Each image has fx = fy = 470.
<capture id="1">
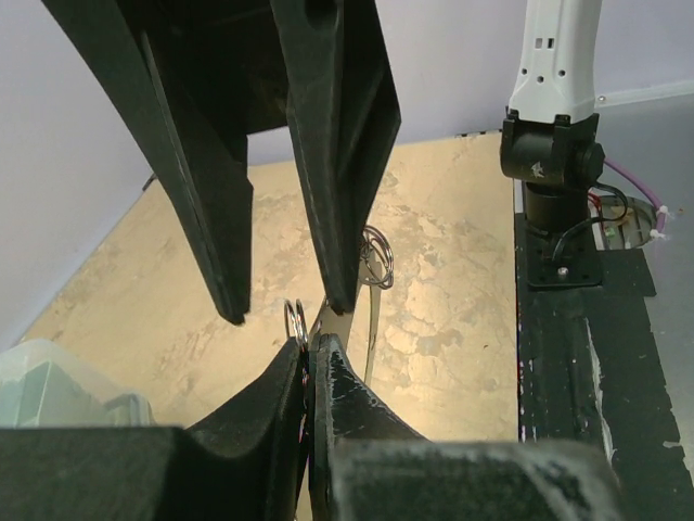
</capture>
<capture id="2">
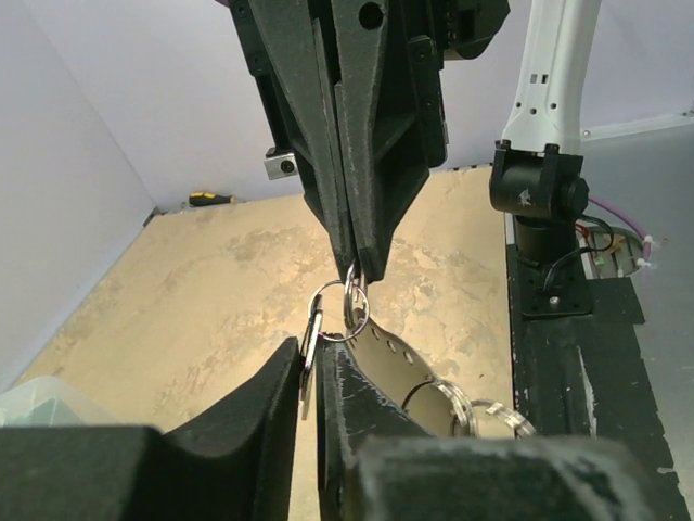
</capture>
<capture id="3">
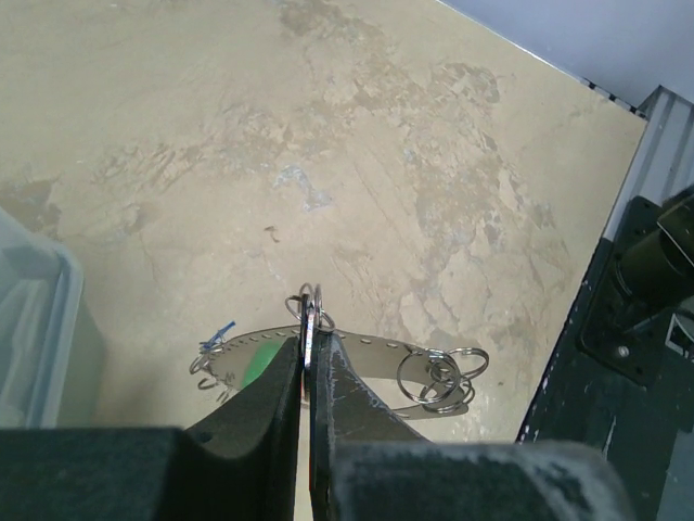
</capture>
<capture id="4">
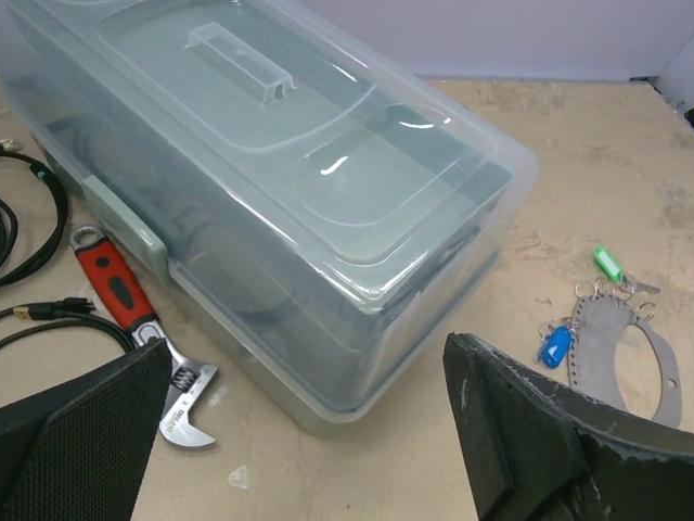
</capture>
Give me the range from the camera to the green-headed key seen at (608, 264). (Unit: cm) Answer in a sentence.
From the lens, the green-headed key seen at (608, 264) is about 54.4 cm away.
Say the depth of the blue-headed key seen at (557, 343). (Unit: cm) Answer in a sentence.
The picture puts the blue-headed key seen at (557, 343) at a depth of 47.0 cm.
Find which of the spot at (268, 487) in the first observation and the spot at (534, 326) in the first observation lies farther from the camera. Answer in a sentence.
Measured from the camera, the farther of the spot at (268, 487) in the first observation and the spot at (534, 326) in the first observation is the spot at (534, 326) in the first observation.
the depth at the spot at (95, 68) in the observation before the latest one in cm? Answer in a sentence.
Relative to the camera, the spot at (95, 68) in the observation before the latest one sits at a depth of 45.2 cm.
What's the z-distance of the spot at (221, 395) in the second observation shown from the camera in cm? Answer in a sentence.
From the lens, the spot at (221, 395) in the second observation shown is about 54.6 cm away.
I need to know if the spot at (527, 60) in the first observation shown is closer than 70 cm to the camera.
yes
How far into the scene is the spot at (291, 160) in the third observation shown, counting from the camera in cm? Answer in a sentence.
The distance between the camera and the spot at (291, 160) in the third observation shown comes out to 44.2 cm.
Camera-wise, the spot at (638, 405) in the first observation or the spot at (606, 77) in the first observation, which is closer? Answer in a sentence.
Of the spot at (638, 405) in the first observation and the spot at (606, 77) in the first observation, the camera is closer to the spot at (638, 405) in the first observation.
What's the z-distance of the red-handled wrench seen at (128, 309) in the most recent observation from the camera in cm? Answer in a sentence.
The estimated depth of the red-handled wrench seen at (128, 309) in the most recent observation from the camera is 40.8 cm.
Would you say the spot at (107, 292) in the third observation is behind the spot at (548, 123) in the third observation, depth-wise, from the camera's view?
no
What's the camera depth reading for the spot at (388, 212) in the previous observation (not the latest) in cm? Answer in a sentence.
The distance between the lens and the spot at (388, 212) in the previous observation (not the latest) is 43.6 cm.
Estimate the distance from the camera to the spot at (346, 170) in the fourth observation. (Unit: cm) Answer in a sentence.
The scene depth at the spot at (346, 170) in the fourth observation is 27.2 cm.
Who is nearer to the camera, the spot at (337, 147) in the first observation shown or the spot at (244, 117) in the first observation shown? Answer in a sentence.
Of the spot at (337, 147) in the first observation shown and the spot at (244, 117) in the first observation shown, the shallower in depth is the spot at (337, 147) in the first observation shown.
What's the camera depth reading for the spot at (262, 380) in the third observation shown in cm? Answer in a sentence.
The camera is separated from the spot at (262, 380) in the third observation shown by 10.6 cm.
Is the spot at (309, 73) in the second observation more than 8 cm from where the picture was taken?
yes
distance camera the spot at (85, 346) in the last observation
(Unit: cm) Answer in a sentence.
The camera sees the spot at (85, 346) in the last observation at a depth of 39.7 cm.
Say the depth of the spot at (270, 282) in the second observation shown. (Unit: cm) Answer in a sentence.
The spot at (270, 282) in the second observation shown is at a depth of 68.7 cm.
